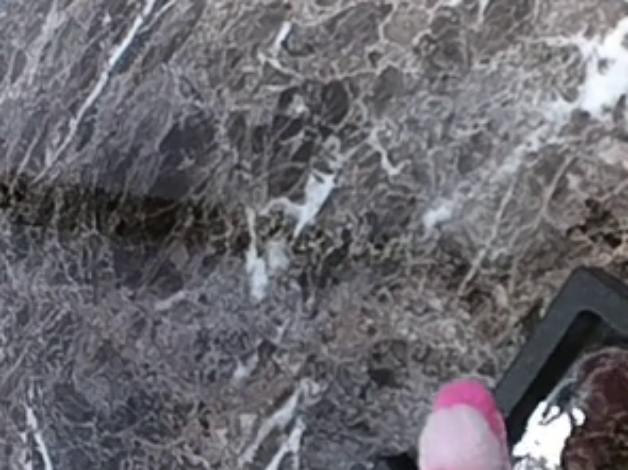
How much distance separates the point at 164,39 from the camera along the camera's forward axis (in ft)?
0.871

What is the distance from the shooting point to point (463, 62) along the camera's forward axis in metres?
0.183

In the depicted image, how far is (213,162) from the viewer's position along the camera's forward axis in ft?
0.783

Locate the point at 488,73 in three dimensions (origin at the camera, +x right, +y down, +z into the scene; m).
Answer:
(0.043, -0.041, 0.179)

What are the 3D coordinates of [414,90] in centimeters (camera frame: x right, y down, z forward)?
(2.6, -3.9, 19.2)

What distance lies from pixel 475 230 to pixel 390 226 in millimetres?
25

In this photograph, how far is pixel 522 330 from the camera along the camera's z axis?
0.541ft

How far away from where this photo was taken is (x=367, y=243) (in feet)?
0.643

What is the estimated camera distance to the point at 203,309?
0.234 meters

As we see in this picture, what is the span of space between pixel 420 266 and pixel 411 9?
7.2cm

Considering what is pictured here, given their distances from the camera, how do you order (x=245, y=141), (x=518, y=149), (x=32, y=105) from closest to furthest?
1. (x=518, y=149)
2. (x=245, y=141)
3. (x=32, y=105)

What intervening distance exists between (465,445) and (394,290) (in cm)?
9.5

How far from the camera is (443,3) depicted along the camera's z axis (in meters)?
0.189

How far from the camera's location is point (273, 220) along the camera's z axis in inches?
8.61

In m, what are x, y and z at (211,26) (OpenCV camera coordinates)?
(-0.037, -0.073, 0.248)

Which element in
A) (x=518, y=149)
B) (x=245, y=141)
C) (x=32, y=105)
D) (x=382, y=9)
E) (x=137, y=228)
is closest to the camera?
(x=518, y=149)

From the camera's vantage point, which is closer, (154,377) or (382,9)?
(382,9)

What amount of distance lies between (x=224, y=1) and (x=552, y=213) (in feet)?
0.467

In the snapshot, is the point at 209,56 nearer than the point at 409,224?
No

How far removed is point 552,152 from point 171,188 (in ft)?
0.446

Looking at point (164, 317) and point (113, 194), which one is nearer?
point (164, 317)

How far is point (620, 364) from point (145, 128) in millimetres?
187

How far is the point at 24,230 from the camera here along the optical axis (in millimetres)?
318
